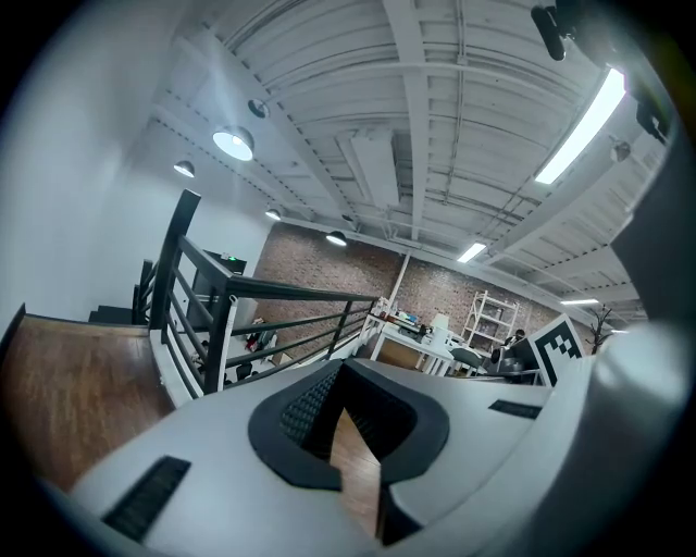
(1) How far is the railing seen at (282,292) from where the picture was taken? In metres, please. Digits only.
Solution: 0.79
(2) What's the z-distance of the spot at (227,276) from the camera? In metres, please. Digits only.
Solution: 0.52
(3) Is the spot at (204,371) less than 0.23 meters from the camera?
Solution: No
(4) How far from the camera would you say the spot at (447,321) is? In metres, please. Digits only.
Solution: 1.84
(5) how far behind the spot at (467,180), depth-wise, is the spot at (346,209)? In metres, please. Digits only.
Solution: 2.40
